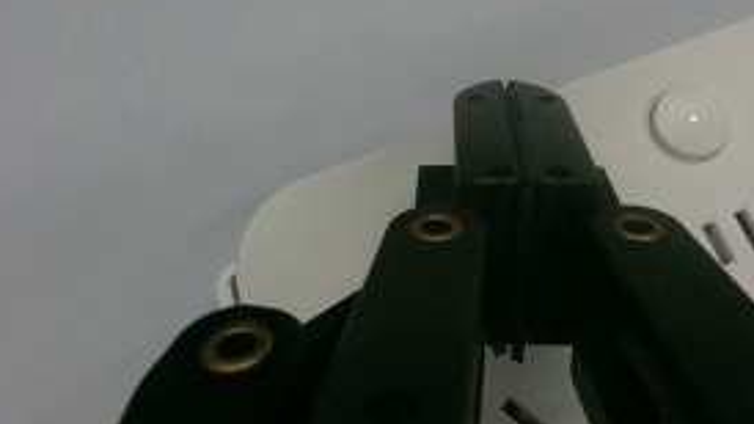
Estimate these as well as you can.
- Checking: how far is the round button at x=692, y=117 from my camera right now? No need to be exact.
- I'd estimate 0.11 m.
